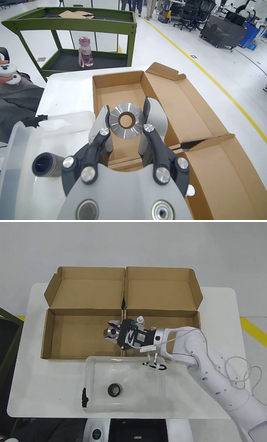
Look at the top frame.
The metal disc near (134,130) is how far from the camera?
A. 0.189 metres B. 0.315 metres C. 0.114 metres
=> C.
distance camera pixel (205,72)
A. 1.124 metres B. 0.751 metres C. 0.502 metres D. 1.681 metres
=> D.
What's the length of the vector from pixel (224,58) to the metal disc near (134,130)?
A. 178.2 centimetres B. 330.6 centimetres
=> B.
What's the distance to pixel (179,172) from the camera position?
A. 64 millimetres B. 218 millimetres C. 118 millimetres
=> A.
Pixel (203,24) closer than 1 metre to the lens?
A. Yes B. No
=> B.
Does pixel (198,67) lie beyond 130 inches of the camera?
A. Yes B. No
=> B.
